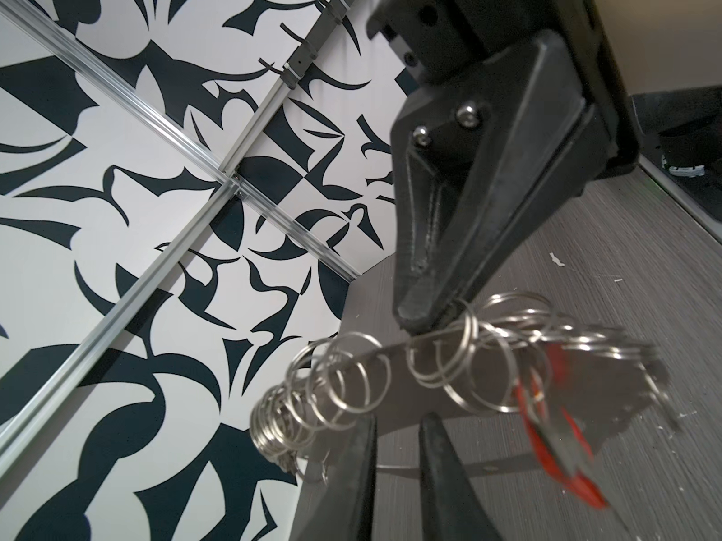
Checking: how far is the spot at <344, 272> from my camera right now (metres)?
~0.980 metres
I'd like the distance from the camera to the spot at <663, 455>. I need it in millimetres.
~242 millimetres
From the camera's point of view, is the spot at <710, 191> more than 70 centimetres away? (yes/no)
No
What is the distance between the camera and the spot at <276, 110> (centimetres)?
~70.7 centimetres
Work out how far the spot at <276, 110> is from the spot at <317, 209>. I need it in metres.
~0.257 metres
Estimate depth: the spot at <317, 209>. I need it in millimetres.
~874 millimetres
